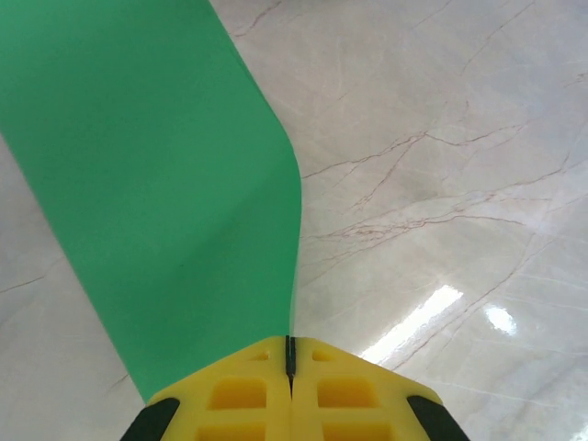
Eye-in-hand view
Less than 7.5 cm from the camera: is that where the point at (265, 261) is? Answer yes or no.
no

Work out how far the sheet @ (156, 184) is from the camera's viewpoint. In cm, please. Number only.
14.1

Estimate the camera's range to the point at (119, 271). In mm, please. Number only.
138

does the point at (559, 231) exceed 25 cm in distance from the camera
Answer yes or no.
no

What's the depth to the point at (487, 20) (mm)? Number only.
158

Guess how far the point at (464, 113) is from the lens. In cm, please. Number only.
15.4

